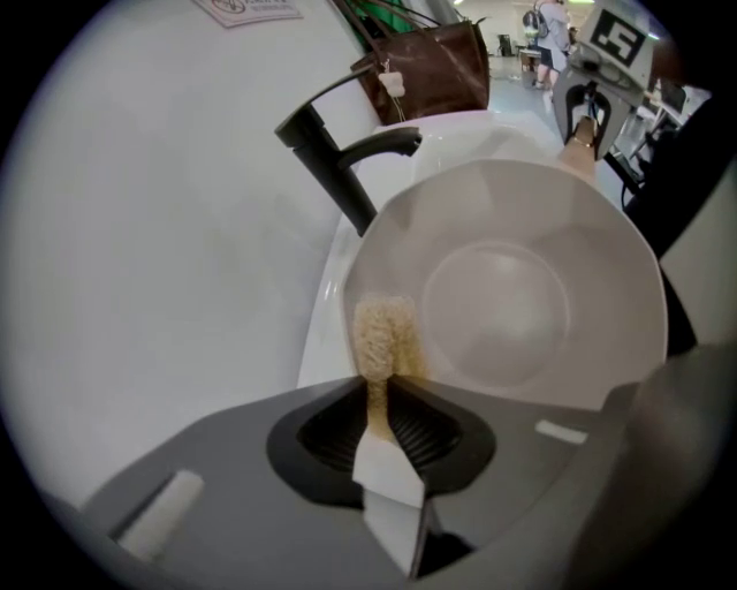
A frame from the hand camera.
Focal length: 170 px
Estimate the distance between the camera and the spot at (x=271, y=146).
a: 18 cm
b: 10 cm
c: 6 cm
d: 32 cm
a
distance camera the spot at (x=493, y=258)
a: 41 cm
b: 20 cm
b
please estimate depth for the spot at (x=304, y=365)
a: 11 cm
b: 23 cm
b
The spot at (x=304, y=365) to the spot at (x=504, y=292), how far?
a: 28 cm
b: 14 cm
a
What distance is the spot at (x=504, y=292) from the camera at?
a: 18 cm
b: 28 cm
a
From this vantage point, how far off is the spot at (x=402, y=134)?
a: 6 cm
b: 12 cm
b
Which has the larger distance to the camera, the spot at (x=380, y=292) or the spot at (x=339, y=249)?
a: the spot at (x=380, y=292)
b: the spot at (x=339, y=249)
b
